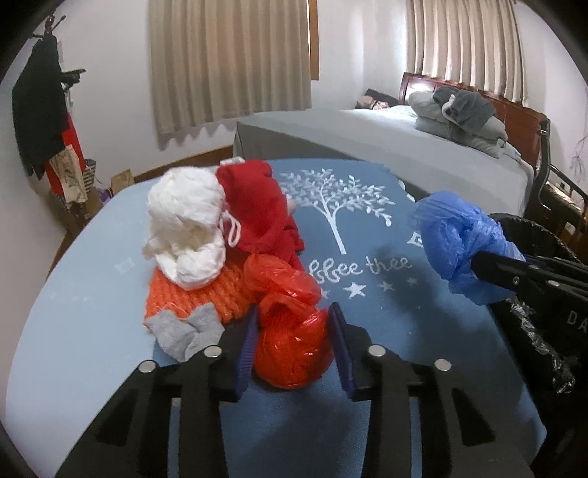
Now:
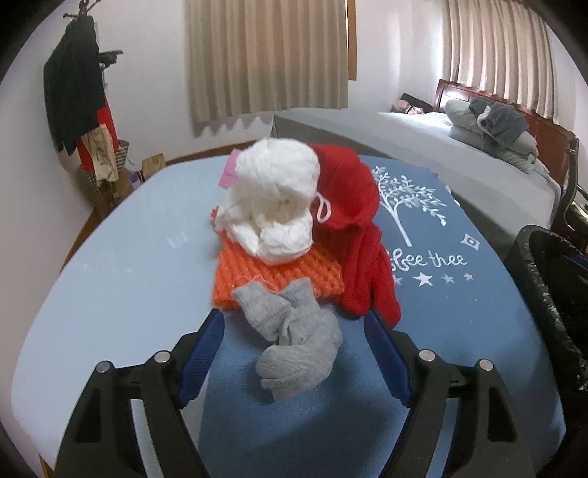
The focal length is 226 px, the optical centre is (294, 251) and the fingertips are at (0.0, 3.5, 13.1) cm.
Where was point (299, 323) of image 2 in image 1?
[196, 349]
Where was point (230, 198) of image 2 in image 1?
[150, 230]
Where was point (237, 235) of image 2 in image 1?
[159, 264]
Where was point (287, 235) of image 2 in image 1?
[194, 263]
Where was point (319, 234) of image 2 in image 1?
[233, 256]
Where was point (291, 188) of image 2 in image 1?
[191, 219]
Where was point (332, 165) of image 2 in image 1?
[240, 185]
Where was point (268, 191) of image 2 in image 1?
[172, 223]
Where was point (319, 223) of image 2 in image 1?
[230, 247]
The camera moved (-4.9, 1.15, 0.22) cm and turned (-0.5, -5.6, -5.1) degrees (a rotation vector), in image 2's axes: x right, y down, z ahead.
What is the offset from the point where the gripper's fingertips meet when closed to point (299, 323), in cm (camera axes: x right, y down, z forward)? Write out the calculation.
Same point in image 1: (196, 349)
Lens distortion: too large to triangulate
Depth by eye ≈ 10.9 cm
Right of the camera = (x - centre x) · depth / focal length = (299 - 294) · 10.9 / 226 = 0.2 cm
Down from the camera = (y - centre y) · depth / focal length = (323 - 251) · 10.9 / 226 = 3.5 cm
Offset = (right, down, depth) - fingertips = (0.2, 3.5, 10.9) - (0.0, 3.5, 13.1) = (0.2, 0.0, -2.2) cm
Is that point where the fingertips would close? yes
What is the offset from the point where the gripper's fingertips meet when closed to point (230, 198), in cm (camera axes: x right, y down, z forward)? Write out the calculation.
Same point in image 1: (150, 230)
Lens distortion: too large to triangulate
Depth by eye ≈ 16.0 cm
Right of the camera ≈ -4.7 cm
Down from the camera ≈ -3.9 cm
Offset = (right, down, depth) - fingertips = (-4.7, -3.9, 16.0) - (0.0, 3.5, 13.1) = (-4.7, -7.4, 2.9) cm
Is that point where the fingertips would close? no
